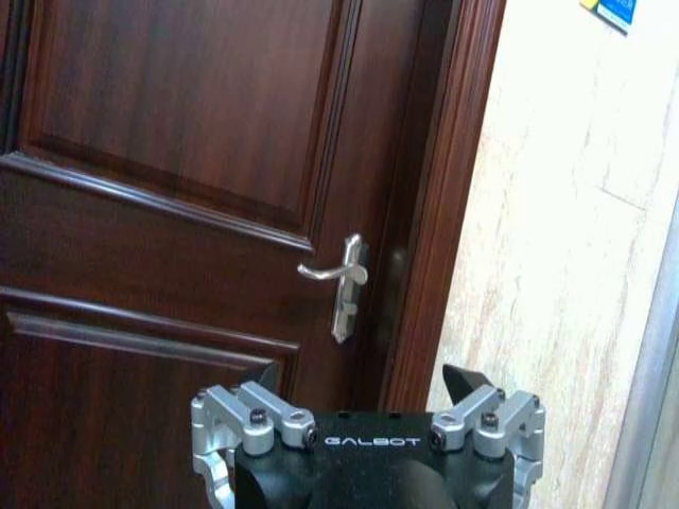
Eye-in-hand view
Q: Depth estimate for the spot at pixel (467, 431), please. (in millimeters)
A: ~143 mm
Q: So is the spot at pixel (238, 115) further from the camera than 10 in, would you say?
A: Yes
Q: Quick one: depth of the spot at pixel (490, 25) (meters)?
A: ~0.527 m
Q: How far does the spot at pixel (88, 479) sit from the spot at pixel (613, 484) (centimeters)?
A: ~94.5 cm
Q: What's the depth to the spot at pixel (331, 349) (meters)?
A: ~0.609 m
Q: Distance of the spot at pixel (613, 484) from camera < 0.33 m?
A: No
